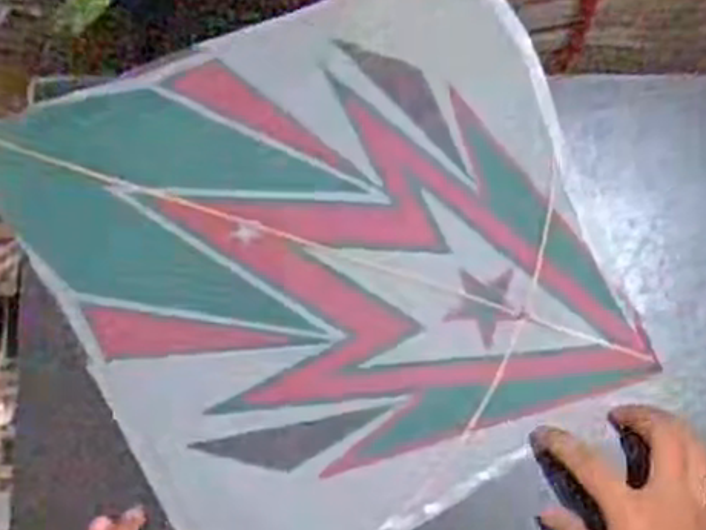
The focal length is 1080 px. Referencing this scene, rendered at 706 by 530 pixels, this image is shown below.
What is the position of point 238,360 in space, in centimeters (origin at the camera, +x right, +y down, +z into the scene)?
(-7.4, 6.2, 70.7)

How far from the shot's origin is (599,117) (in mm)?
730

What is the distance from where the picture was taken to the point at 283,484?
0.69 meters

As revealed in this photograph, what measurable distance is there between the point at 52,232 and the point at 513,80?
12.38 inches

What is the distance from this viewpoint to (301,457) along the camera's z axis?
69.4cm

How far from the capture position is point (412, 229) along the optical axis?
0.72 meters

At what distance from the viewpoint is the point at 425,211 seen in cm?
71.7

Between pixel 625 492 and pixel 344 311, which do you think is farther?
pixel 344 311

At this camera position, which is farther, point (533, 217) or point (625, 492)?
point (533, 217)

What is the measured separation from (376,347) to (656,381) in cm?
18.2

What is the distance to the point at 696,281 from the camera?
0.70 meters

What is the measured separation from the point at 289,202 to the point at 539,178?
0.550 ft

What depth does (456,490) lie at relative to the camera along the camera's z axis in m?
0.68

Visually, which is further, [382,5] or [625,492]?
[382,5]

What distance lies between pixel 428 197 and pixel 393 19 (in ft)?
0.40

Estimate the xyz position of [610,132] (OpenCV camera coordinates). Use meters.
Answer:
(0.174, -0.090, 0.728)

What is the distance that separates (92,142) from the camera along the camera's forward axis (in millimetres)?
720

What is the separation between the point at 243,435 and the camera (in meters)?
0.70

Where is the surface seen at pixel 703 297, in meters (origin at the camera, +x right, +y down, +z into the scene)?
(0.231, 0.021, 0.698)

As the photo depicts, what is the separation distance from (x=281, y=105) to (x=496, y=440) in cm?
26.3

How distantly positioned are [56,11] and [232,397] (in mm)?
322
